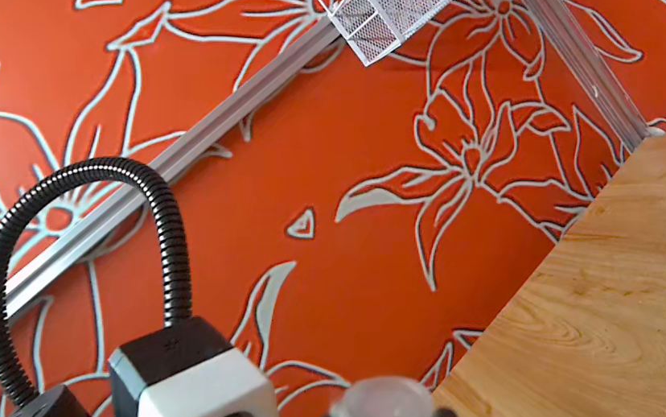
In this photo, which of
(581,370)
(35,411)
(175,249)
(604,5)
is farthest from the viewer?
(604,5)

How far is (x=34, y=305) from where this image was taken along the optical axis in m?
0.664

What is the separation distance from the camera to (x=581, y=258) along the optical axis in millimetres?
678

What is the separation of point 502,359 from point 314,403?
245 mm

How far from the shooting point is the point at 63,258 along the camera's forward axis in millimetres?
651

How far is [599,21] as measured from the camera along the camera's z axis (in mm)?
734

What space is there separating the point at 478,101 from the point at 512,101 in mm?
58

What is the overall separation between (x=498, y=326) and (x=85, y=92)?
578 millimetres

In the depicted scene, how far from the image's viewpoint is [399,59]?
0.747 metres

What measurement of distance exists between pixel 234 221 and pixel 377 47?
10.81 inches

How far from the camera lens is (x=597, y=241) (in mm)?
679

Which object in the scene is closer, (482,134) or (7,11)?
(7,11)

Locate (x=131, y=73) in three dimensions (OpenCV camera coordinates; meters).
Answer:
(-0.244, -0.159, 0.677)

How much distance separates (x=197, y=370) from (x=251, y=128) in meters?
0.563

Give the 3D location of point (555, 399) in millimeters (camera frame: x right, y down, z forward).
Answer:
(220, 172, 538)

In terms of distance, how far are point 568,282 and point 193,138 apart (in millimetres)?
489

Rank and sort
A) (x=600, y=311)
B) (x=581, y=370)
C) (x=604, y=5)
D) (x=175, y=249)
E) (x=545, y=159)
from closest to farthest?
(x=175, y=249) < (x=581, y=370) < (x=600, y=311) < (x=604, y=5) < (x=545, y=159)

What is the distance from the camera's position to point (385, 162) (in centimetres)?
74.7

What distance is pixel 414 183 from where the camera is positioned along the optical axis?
0.756 m

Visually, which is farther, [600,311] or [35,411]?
[600,311]

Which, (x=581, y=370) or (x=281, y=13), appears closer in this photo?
(x=581, y=370)

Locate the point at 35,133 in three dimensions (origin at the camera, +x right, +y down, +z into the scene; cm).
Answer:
(-33.9, -8.6, 65.8)

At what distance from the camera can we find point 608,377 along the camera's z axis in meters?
0.506
